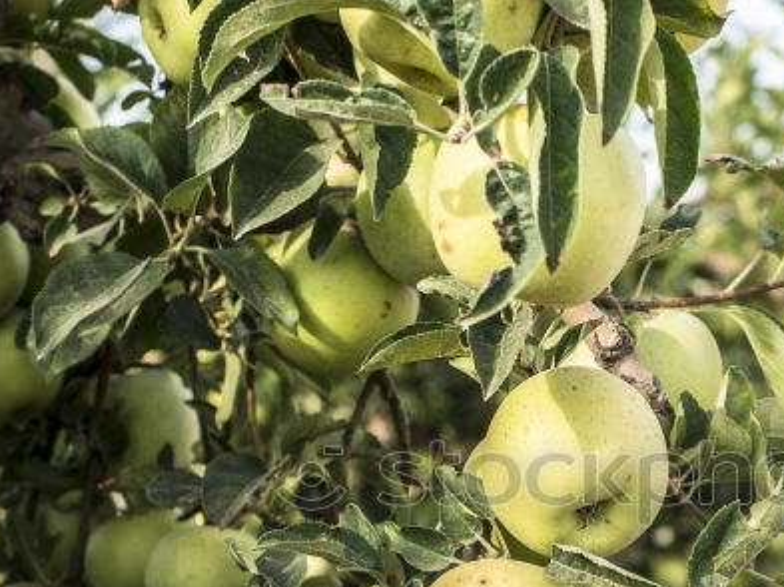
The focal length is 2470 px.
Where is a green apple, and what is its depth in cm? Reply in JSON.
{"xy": [593, 210], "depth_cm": 81.1}
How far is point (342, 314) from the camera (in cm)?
100.2
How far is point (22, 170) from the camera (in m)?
1.125
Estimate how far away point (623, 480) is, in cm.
85.1
